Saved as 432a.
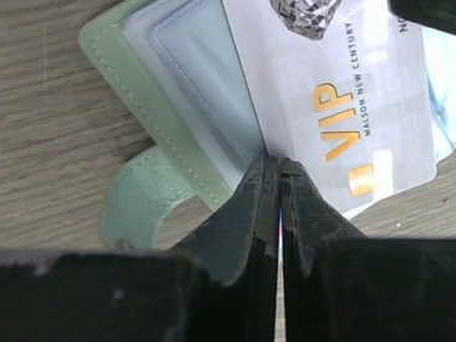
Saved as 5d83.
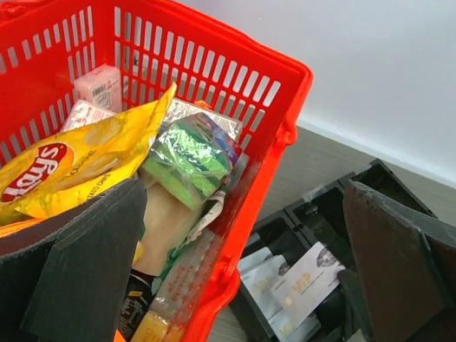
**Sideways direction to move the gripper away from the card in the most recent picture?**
left

